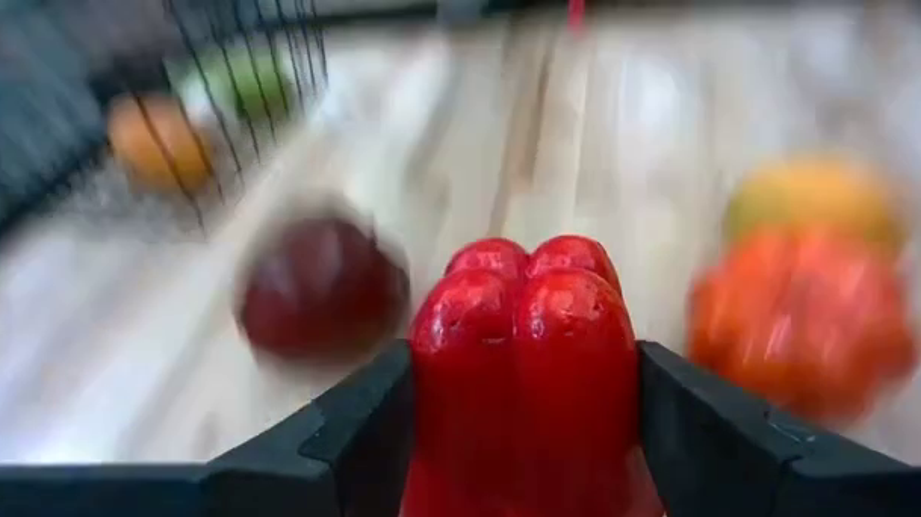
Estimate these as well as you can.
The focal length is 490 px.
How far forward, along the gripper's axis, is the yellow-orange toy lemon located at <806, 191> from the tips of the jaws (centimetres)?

12.7 centimetres in the pointing direction.

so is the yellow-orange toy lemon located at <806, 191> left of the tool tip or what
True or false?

False

